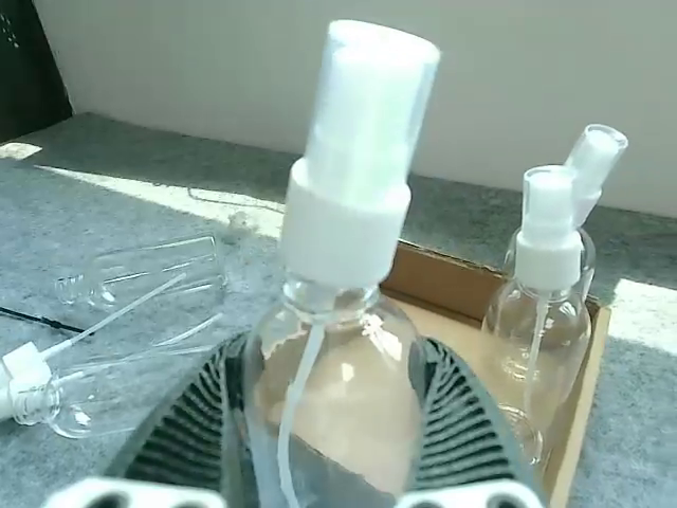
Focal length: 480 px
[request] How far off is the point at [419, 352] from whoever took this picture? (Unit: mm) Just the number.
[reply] 109
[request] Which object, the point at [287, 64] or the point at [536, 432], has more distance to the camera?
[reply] point at [287, 64]
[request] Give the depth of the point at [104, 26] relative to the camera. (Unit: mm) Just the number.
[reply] 576
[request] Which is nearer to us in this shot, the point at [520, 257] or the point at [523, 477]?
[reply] point at [523, 477]
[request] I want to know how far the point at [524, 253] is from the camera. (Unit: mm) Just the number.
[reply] 175
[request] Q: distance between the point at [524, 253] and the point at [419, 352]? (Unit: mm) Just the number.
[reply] 84
